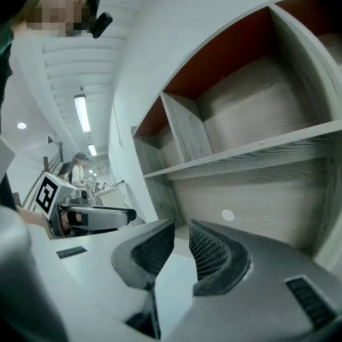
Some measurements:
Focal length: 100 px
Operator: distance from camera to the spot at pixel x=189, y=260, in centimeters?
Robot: That's 24.8 cm.
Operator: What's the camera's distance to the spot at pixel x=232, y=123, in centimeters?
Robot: It's 23.5 cm away.
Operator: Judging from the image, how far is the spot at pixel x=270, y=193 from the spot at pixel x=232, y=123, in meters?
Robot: roughly 0.218 m
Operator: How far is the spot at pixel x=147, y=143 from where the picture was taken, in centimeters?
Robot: Maybe 52.6 cm.
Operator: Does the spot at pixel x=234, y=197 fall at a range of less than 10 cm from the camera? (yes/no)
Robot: No
